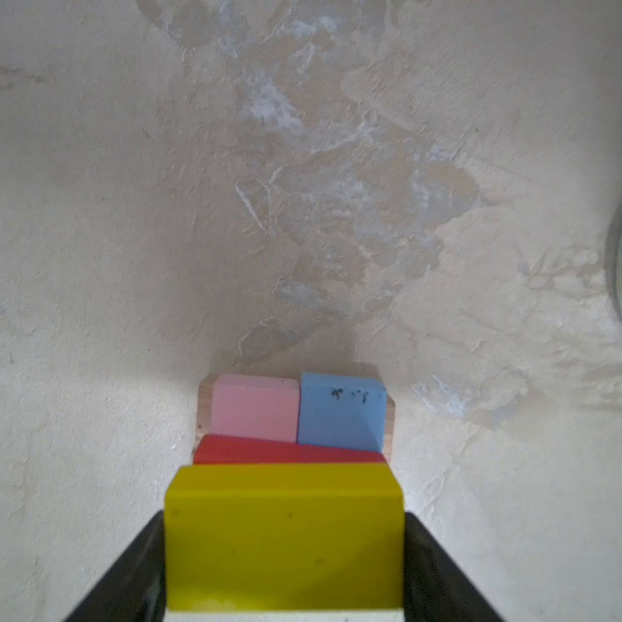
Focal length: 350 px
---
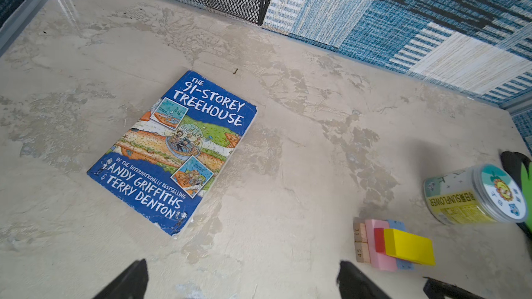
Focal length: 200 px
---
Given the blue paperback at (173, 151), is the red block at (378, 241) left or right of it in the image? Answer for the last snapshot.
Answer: Right
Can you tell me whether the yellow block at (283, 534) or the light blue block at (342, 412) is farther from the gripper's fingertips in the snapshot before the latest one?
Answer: The light blue block
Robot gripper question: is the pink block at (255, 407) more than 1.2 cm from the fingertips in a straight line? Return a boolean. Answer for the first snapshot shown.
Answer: True
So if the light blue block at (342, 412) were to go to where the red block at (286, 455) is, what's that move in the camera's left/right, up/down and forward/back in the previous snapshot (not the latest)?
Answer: Left: 1.9 cm, down: 1.0 cm, back: 0.9 cm
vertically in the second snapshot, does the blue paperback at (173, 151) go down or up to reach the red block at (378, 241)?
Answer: Down
